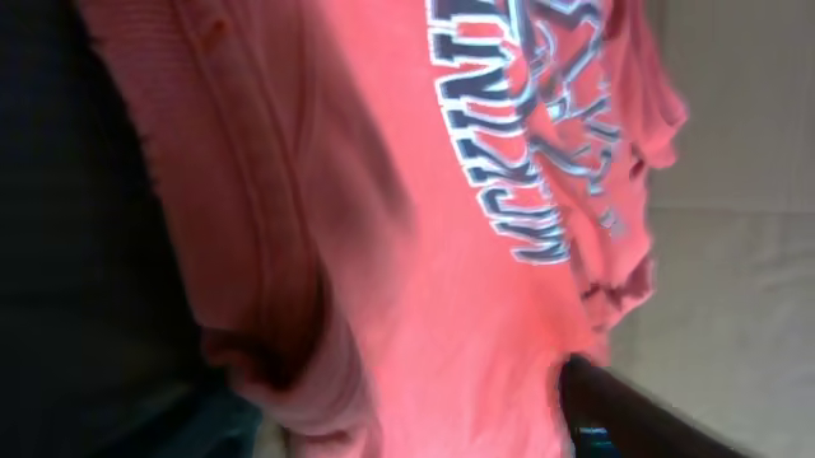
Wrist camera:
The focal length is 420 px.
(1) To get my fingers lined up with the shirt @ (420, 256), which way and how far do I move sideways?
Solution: Right 0.5 cm.
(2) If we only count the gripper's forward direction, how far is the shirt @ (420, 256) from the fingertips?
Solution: 5.7 cm.
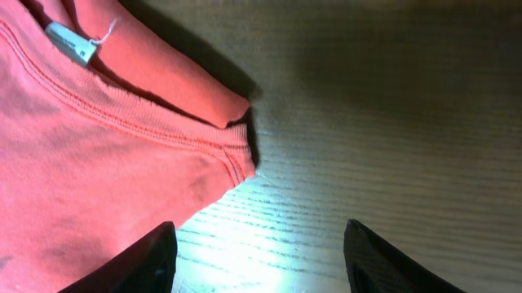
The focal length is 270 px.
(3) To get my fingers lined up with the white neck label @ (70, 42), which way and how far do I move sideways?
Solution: Left 10.9 cm.
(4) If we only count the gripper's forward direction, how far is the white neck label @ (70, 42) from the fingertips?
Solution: 9.0 cm.
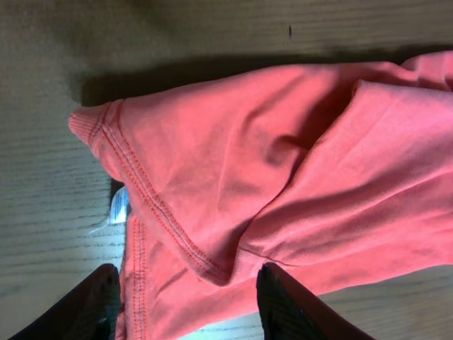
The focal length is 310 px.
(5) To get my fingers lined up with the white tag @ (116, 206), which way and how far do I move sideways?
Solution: Left 4.6 cm.
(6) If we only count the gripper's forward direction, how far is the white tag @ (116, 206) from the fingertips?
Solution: 9.9 cm.
